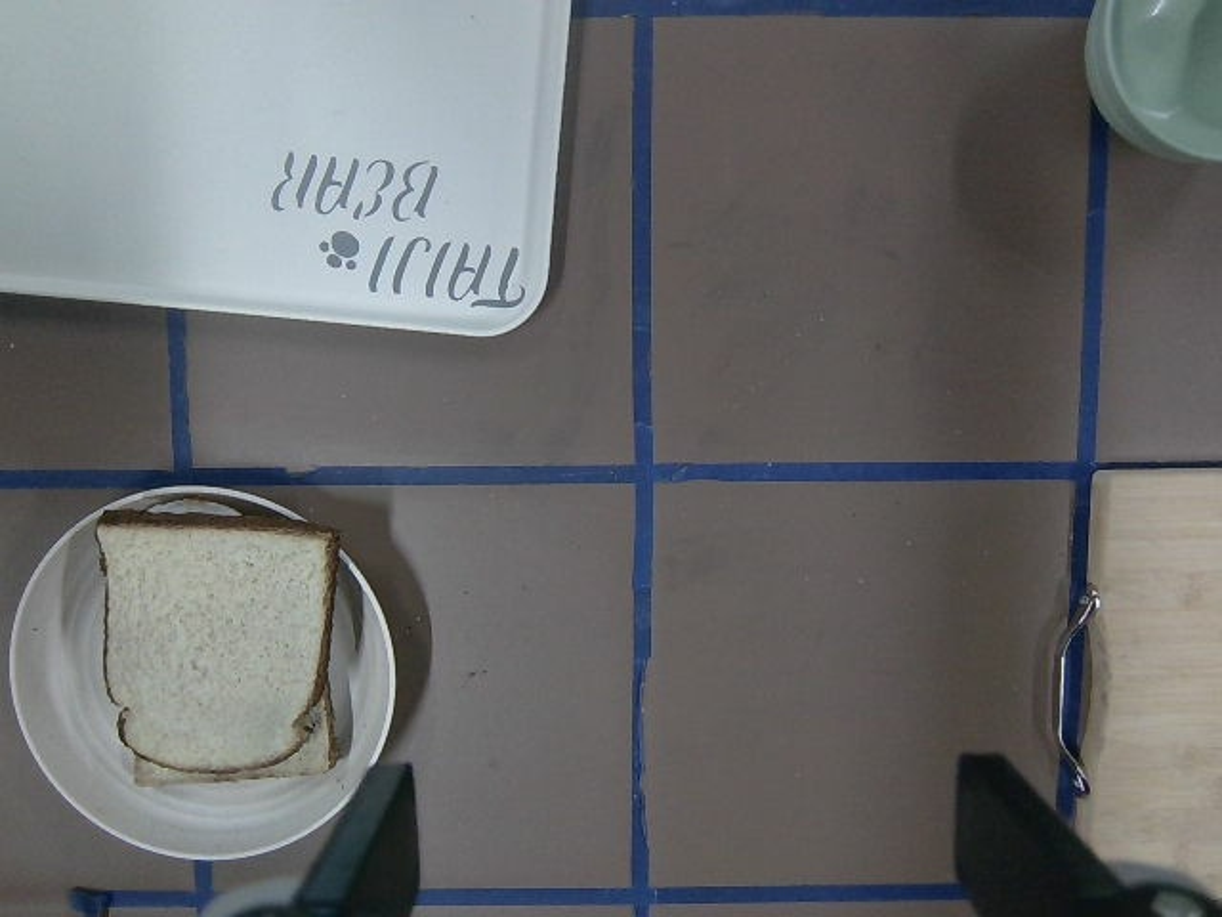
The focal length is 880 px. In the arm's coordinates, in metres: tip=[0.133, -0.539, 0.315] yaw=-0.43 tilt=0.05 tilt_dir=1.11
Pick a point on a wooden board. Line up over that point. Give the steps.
Wooden board: pixel (1152, 810)
Spot straight below the gripper: (638, 540)
Error right in the image ~ 0.280 m
Error up in the image ~ -0.153 m
Image right, in the arm's axes = (cos(yaw), sin(yaw)) = (cos(-0.43), sin(-0.43)) = (0.909, -0.417)
Image up, in the arm's axes = (-sin(yaw), cos(yaw)) = (0.417, 0.909)
Move = error right * image right + error up * image up = 0.280 * (0.909, -0.417) + (-0.153) * (0.417, 0.909) = (0.191, -0.256) m
New position = tip + move = (0.133, -0.539) + (0.191, -0.256) = (0.324, -0.795) m
Distance to move = sqrt(0.191**2 + (-0.256)**2) = 0.319 m
Already lined up (within 0.02 m)? 0.319 >= 0.02, so no
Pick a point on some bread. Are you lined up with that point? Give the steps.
Bread: pixel (218, 600)
Spot straight below the gripper: (638, 540)
Error right in the image ~ -0.211 m
Error up in the image ~ -0.022 m
Image right, in the arm's axes = (cos(yaw), sin(yaw)) = (cos(-0.43), sin(-0.43)) = (0.909, -0.417)
Image up, in the arm's axes = (-sin(yaw), cos(yaw)) = (0.417, 0.909)
Move = error right * image right + error up * image up = -0.211 * (0.909, -0.417) + (-0.022) * (0.417, 0.909) = (-0.201, 0.068) m
New position = tip + move = (0.133, -0.539) + (-0.201, 0.068) = (-0.068, -0.471) m
Distance to move = sqrt((-0.201)**2 + 0.068**2) = 0.212 m
Lined up (within 0.02 m)? 0.212 >= 0.02, so no
